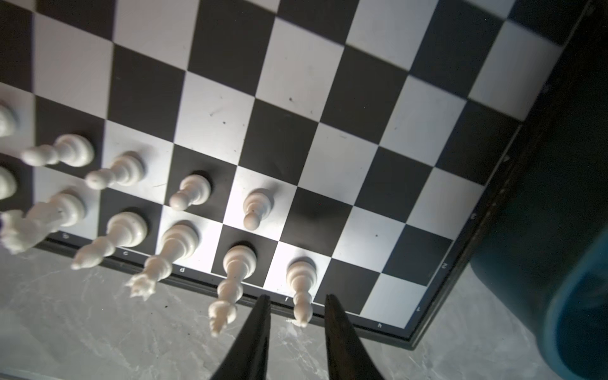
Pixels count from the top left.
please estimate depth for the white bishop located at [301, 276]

13.0 cm

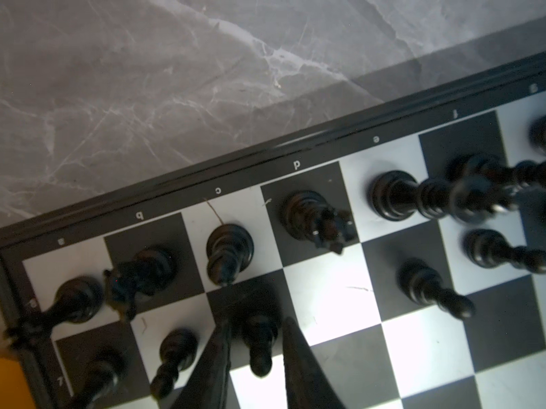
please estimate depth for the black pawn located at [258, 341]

9.0 cm

